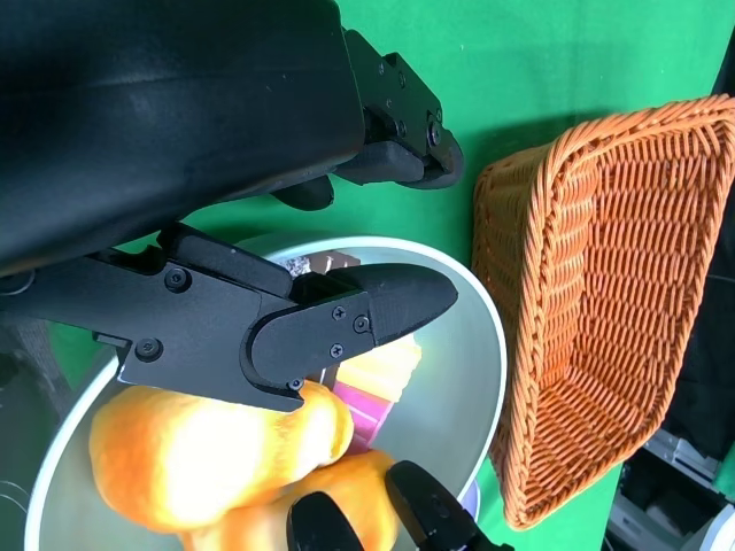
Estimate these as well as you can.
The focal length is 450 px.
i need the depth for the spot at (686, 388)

85.0 cm

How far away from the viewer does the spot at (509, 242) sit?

26.0 cm

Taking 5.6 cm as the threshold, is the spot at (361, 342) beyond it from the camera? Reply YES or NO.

YES

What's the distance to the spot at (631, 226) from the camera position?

35.1 cm

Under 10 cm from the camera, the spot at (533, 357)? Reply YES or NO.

NO

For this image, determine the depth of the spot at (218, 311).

10.5 cm

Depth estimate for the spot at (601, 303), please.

38.7 cm

